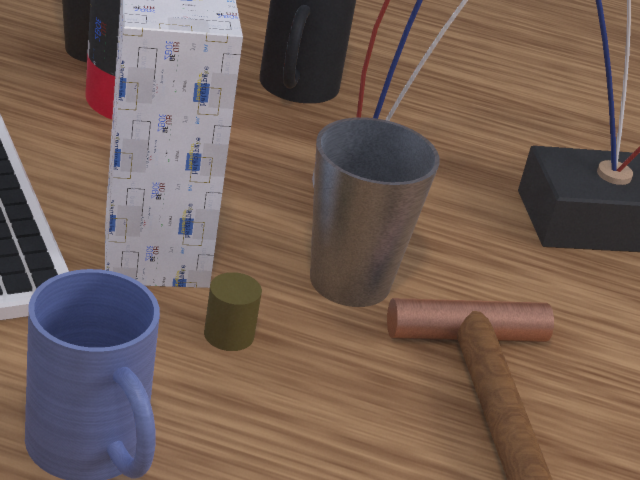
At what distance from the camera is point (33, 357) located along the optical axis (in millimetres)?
673

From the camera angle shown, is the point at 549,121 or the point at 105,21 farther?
the point at 549,121

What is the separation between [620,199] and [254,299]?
31.7cm

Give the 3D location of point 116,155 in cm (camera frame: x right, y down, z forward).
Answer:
(-12.7, -5.3, 79.1)

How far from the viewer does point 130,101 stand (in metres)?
0.77

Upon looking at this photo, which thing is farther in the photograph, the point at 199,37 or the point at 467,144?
the point at 467,144

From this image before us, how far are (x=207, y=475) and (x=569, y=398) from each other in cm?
25.3

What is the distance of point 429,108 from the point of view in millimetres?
1122

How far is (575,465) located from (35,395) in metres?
0.33

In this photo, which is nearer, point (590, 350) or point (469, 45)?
point (590, 350)

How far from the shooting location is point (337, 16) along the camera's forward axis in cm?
105.3

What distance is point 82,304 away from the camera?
71.5 cm

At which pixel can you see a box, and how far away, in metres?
[170,138], 0.790 metres

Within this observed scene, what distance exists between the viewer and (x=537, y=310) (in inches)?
33.81

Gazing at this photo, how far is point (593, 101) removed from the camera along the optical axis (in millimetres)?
1182

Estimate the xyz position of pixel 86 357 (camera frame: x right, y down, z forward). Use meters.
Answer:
(-0.121, 0.061, 0.653)

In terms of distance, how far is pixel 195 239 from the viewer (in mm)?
839

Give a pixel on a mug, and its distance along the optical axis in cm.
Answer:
[306,48], 106.3 cm

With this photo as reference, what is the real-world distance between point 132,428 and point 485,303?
273 mm
